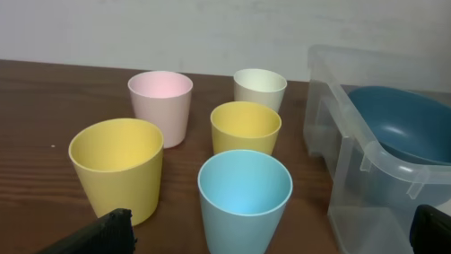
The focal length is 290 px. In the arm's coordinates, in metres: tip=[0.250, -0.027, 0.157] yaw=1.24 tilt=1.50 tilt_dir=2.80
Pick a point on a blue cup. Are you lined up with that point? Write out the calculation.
Blue cup: at (245, 180)
Going straight down, the gripper lands: below the picture
Gap right in the picture ≈ -0.001 m
Gap up in the picture ≈ 0.145 m
Picture right, in the arm's axes = (cos(yaw), sin(yaw)) = (cos(1.24), sin(1.24)) = (0.325, 0.946)
Picture up, in the arm's axes = (-sin(yaw), cos(yaw)) = (-0.946, 0.325)
Move = gap right × picture right + gap up × picture up = -0.001 × (0.325, 0.946) + 0.145 × (-0.946, 0.325) = (-0.137, 0.046) m
New position = tip + move = (0.250, -0.027) + (-0.137, 0.046) = (0.113, 0.019) m
Distance to move = √((-0.137)² + 0.046²) = 0.145 m
Lined up (within 0.02 m)? 0.145 ≥ 0.02, so no
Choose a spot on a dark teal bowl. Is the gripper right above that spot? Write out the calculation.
Dark teal bowl: at (422, 131)
Going straight down, the gripper lands: below the picture
Gap right in the picture ≈ 0.236 m
Gap up in the picture ≈ 0.273 m
Picture right, in the arm's axes = (cos(yaw), sin(yaw)) = (cos(1.24), sin(1.24)) = (0.325, 0.946)
Picture up, in the arm's axes = (-sin(yaw), cos(yaw)) = (-0.946, 0.325)
Move = gap right × picture right + gap up × picture up = 0.236 × (0.325, 0.946) + 0.273 × (-0.946, 0.325) = (-0.182, 0.312) m
New position = tip + move = (0.250, -0.027) + (-0.182, 0.312) = (0.068, 0.285) m
Distance to move = √((-0.182)² + 0.312²) = 0.361 m
Lined up (within 0.02 m)? 0.361 ≥ 0.02, so no
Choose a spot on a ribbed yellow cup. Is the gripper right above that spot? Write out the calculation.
Ribbed yellow cup: at (116, 149)
Going straight down, the gripper lands: below the picture
Gap right in the picture ≈ -0.133 m
Gap up in the picture ≈ 0.172 m
Picture right, in the arm's axes = (cos(yaw), sin(yaw)) = (cos(1.24), sin(1.24)) = (0.325, 0.946)
Picture up, in the arm's axes = (-sin(yaw), cos(yaw)) = (-0.946, 0.325)
Move = gap right × picture right + gap up × picture up = -0.133 × (0.325, 0.946) + 0.172 × (-0.946, 0.325) = (-0.206, -0.070) m
New position = tip + move = (0.250, -0.027) + (-0.206, -0.070) = (0.044, -0.097) m
Distance to move = √((-0.206)² + (-0.070)²) = 0.218 m
Lined up (within 0.02 m)? 0.218 ≥ 0.02, so no
